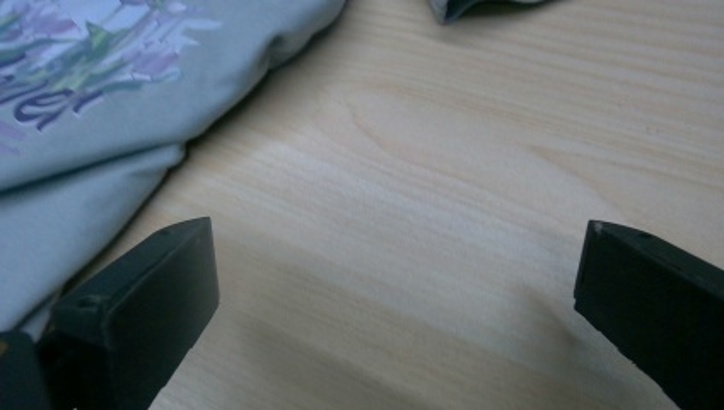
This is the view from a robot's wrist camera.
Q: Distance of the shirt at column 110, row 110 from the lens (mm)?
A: Somewhere near 131 millimeters.
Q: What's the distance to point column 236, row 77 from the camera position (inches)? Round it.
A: Maybe 5 inches.
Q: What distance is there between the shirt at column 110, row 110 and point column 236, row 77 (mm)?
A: It comes to 48 millimeters.
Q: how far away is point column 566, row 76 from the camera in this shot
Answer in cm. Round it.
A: Point column 566, row 76 sits about 14 centimeters away.
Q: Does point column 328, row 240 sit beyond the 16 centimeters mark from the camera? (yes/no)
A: No
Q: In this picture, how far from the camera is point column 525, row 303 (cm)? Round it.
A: Roughly 10 centimeters from the viewpoint.
